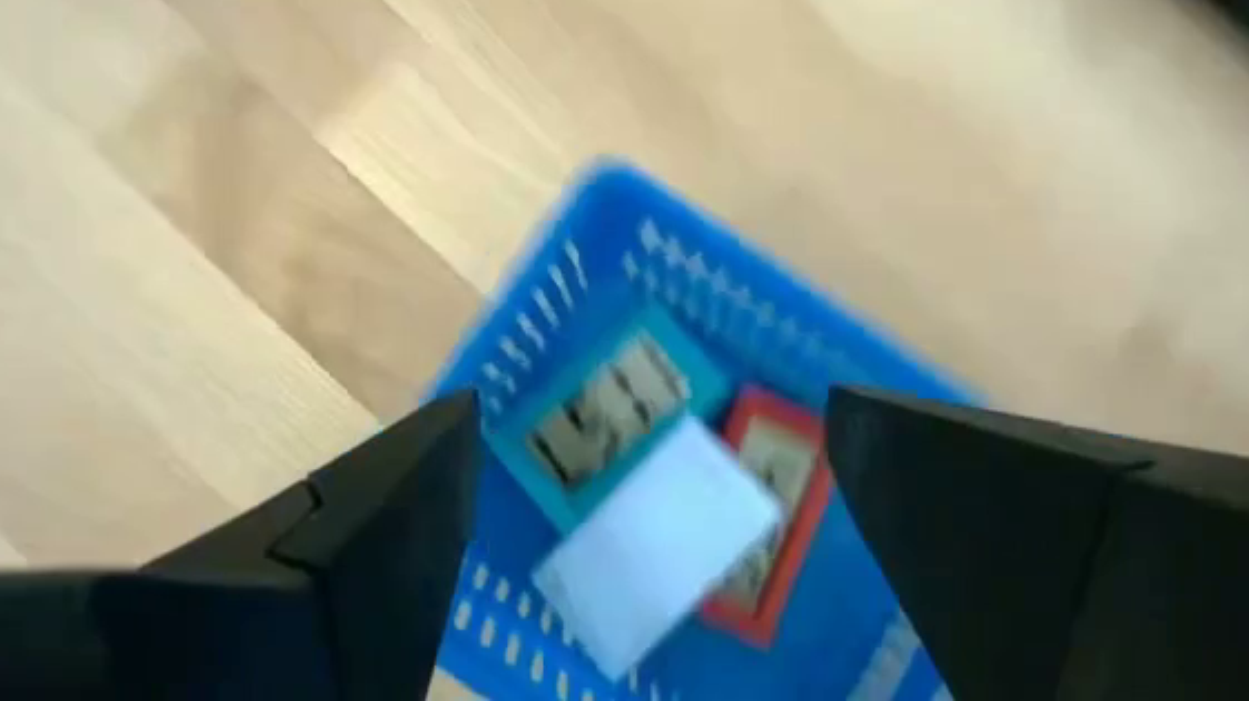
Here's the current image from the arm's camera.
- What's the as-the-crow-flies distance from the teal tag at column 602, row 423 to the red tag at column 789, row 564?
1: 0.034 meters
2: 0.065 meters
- 2: 0.065 meters
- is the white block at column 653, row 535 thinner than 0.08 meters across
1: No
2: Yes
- 2: Yes
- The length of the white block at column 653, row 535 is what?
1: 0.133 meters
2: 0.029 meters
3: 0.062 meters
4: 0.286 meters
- 3: 0.062 meters
